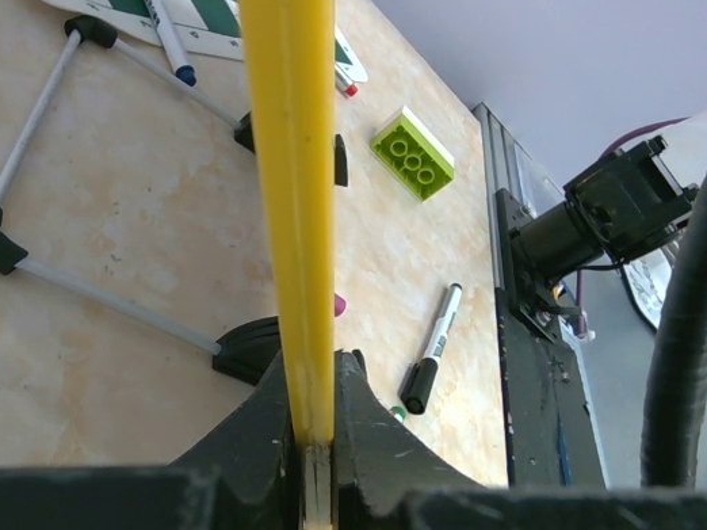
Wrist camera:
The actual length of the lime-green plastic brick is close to 68 mm.
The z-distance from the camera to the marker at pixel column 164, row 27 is 324 mm.
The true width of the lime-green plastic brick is 41 mm.
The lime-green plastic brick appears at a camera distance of 465 mm.
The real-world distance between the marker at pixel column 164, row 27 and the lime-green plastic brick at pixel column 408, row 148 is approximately 214 mm.
